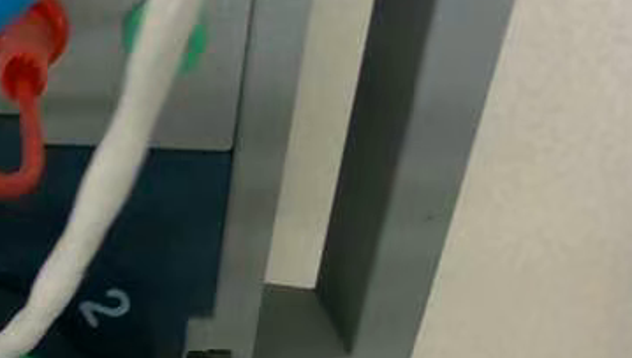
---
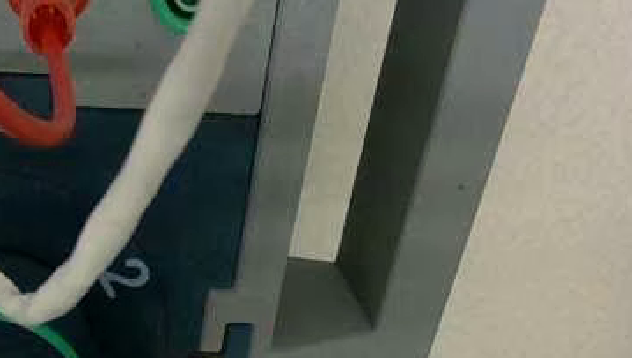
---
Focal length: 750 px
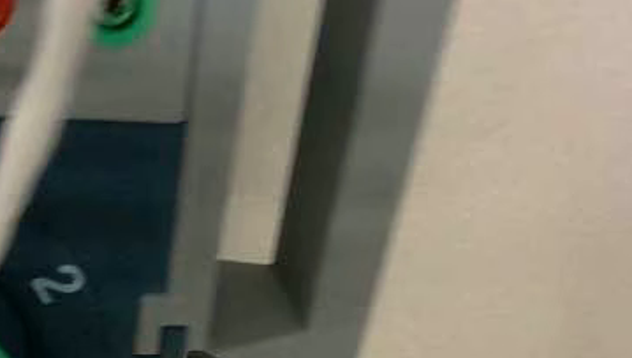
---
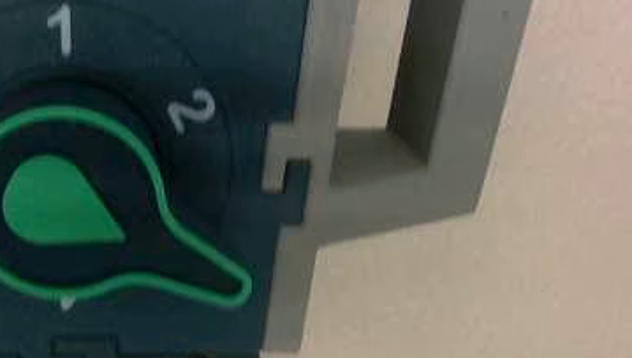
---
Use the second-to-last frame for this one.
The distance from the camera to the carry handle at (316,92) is 16.9 centimetres.
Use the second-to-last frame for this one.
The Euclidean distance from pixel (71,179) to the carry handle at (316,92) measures 5.9 centimetres.
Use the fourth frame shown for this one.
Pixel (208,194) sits 17.1 centimetres from the camera.
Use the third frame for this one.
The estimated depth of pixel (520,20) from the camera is 25.6 centimetres.
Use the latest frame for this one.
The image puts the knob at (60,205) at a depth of 14.1 centimetres.
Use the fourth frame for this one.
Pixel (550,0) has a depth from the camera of 27.0 centimetres.
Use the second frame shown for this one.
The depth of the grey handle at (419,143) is 15.3 centimetres.
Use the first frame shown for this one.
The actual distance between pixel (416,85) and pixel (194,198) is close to 4.6 centimetres.
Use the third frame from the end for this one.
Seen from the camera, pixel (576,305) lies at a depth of 30.0 centimetres.
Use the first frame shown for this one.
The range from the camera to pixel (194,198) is 14.4 centimetres.
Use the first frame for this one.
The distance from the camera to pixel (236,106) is 14.1 centimetres.
